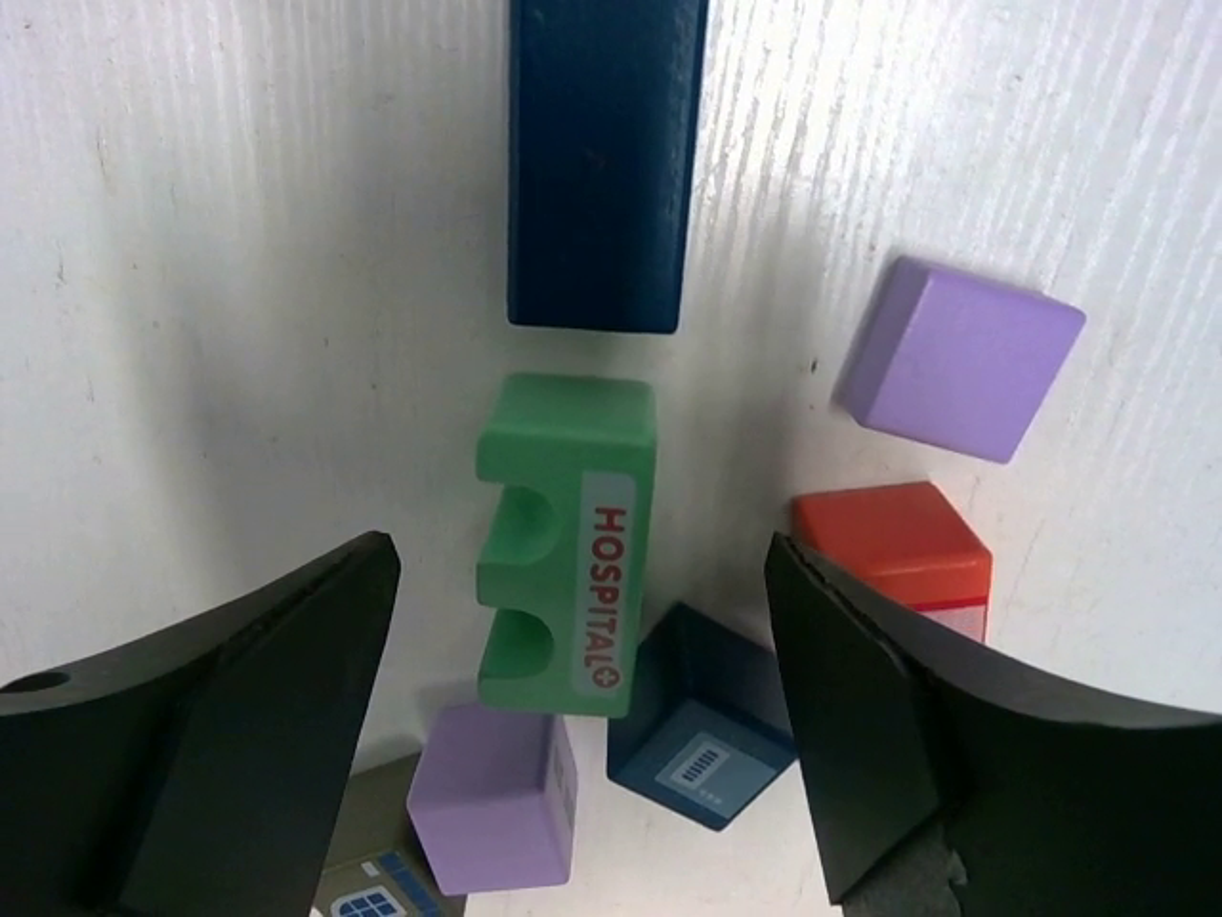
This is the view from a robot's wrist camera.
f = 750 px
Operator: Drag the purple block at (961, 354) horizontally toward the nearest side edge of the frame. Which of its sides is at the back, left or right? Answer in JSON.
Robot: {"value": "left"}
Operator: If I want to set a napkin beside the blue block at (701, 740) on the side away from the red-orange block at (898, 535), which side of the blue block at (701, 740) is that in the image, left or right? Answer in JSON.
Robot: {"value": "left"}
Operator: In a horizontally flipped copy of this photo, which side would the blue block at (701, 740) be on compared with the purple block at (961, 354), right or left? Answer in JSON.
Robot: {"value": "right"}
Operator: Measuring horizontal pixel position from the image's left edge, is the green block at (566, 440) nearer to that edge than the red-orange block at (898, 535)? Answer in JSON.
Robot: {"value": "yes"}
